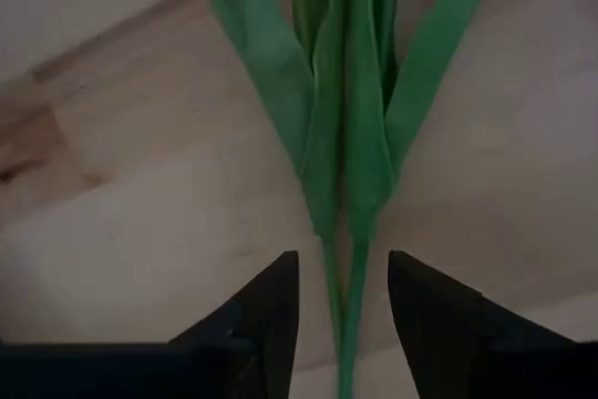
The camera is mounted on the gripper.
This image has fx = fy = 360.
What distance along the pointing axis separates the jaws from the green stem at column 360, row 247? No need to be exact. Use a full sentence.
The along-axis distance from the fingertips to the green stem at column 360, row 247 works out to 18 mm.

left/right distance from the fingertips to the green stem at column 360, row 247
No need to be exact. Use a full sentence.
The arm's lateral step to align the jaws with the green stem at column 360, row 247 is 7 mm to the right.

